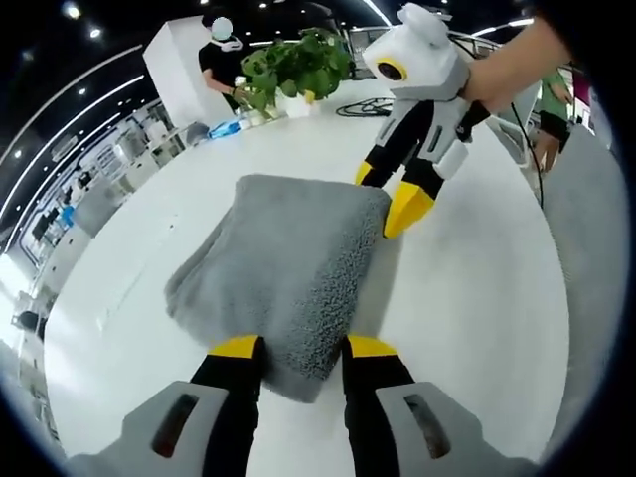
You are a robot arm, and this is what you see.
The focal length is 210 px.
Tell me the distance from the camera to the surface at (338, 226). From where the picture was taken, the surface at (338, 226) is about 15.8 cm away.
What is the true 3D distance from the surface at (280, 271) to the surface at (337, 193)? As the crow flies, the surface at (280, 271) to the surface at (337, 193) is 8.3 cm.
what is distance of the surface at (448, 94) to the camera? The depth of the surface at (448, 94) is 10.4 cm.
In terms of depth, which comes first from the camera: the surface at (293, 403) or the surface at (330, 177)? Measured from the camera, the closer of the surface at (293, 403) and the surface at (330, 177) is the surface at (293, 403).
